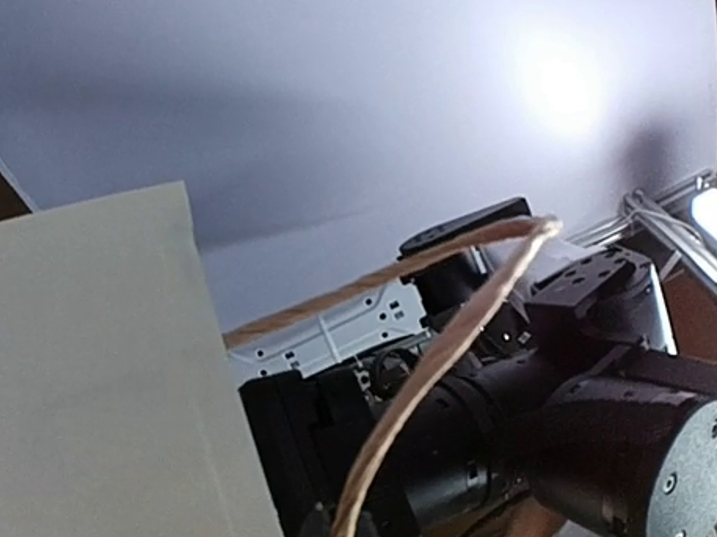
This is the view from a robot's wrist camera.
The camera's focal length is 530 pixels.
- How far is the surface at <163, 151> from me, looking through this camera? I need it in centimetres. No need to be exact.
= 57
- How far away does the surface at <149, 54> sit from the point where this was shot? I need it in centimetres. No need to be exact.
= 50
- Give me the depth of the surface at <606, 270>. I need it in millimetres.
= 231
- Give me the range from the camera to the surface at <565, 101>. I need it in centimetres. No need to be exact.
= 66
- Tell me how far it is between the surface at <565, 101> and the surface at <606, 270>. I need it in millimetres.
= 515
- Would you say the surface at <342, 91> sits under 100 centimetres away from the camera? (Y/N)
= Y.
